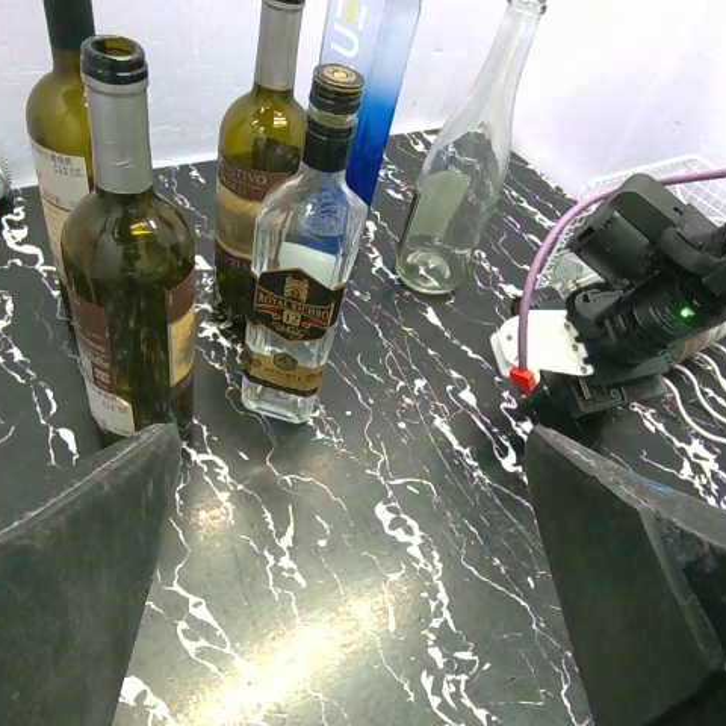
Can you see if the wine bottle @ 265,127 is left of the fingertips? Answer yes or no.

Yes.

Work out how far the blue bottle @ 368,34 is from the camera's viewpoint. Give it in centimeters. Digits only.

48.2

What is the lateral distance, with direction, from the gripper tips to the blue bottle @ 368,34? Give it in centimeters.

right: 0.8

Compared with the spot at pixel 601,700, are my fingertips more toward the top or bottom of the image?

Top.

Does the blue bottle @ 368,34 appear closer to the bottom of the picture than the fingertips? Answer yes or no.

No.

